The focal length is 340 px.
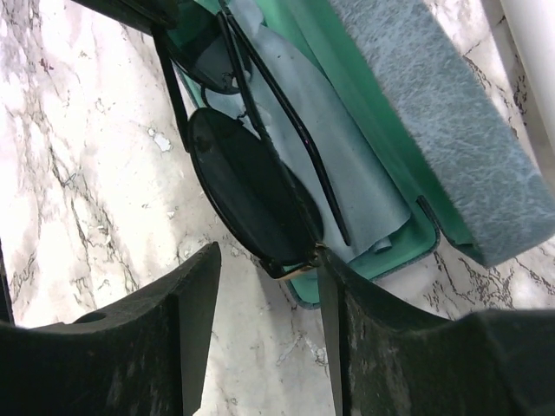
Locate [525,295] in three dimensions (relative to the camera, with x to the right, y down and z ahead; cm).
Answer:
(9.8, 3.4, 13.4)

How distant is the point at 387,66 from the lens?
0.235 feet

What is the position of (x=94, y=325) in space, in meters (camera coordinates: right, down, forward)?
(-0.037, 0.023, 0.067)

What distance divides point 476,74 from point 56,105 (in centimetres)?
24.4

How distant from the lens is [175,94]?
0.377 feet

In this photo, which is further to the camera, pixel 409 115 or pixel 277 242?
pixel 277 242

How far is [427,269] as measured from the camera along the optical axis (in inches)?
5.76

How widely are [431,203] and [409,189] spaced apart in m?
0.010

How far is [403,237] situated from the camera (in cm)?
13.9

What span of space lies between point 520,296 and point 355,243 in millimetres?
69

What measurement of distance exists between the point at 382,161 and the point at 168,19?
9.6 cm

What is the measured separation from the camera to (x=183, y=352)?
9.5 cm

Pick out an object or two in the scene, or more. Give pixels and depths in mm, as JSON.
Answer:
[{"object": "open grey-blue case", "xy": [442, 130], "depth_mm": 68}]

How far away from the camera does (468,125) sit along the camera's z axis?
0.067 metres

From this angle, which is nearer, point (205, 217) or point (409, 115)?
point (409, 115)

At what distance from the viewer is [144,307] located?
8.2 centimetres

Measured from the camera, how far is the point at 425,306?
0.480ft

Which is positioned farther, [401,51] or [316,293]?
[316,293]
